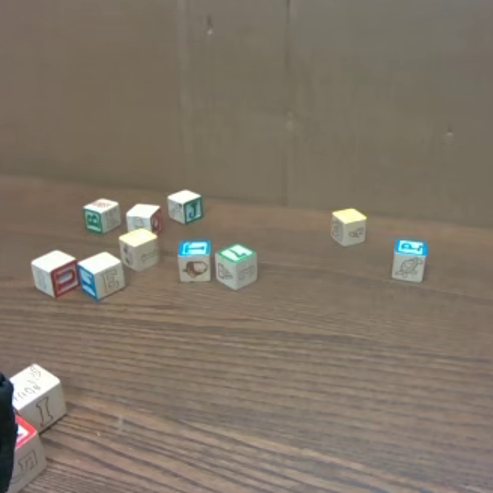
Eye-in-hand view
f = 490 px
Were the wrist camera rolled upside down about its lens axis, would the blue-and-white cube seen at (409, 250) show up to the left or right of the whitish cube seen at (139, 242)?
left
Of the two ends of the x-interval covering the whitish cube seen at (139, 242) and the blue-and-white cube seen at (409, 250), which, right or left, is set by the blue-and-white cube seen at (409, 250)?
right
